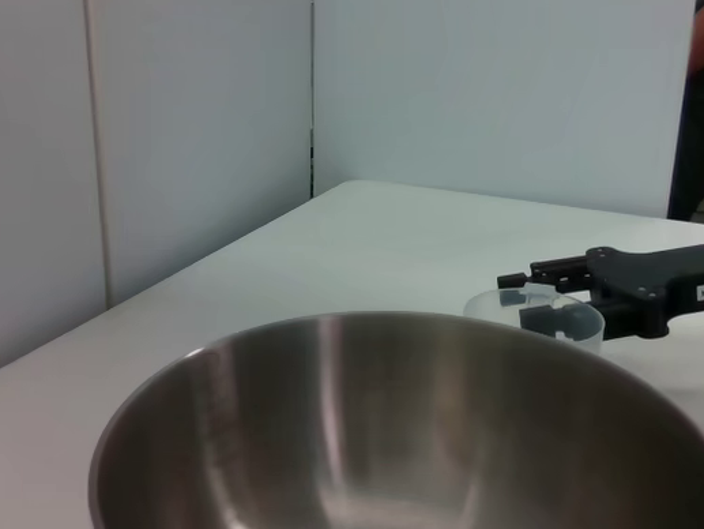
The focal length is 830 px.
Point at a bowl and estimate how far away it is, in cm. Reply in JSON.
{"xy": [417, 434], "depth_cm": 38.1}
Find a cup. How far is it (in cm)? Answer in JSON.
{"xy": [535, 312], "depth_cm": 46.5}
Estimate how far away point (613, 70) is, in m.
0.821
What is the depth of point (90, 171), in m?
0.597
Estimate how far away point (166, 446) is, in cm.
32.6
